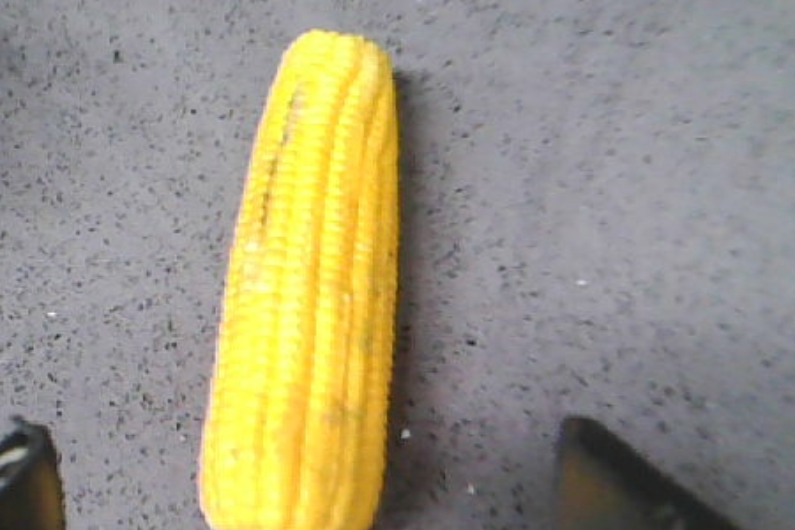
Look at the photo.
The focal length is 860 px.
The corn located at [294, 433] sits 103 mm from the gripper's fingertips.
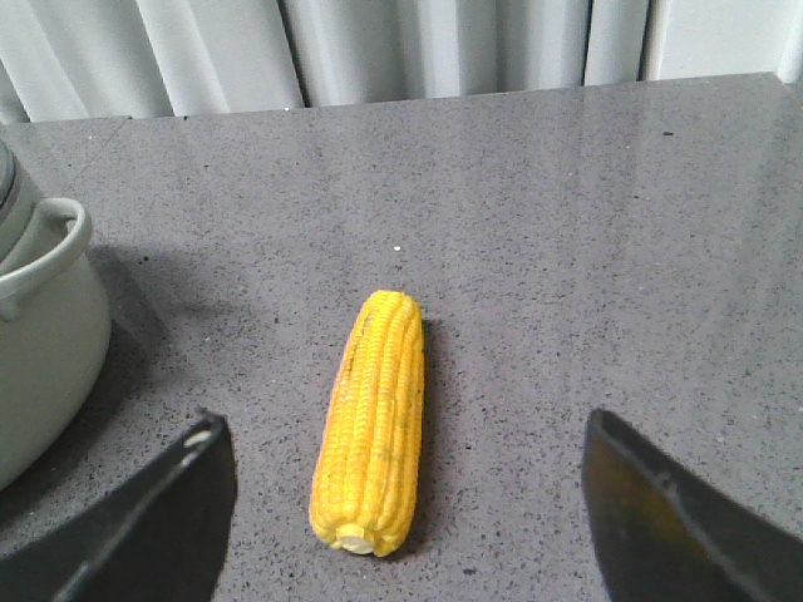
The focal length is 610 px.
The pot located at [54, 304] sits 311 mm from the gripper's fingertips.
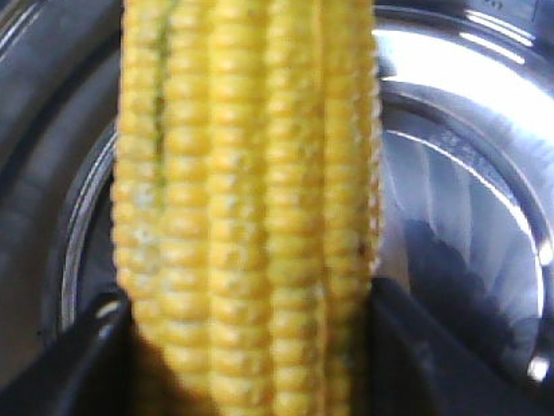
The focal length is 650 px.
The corn located at [247, 187] sits 40 mm from the gripper's fingertips.
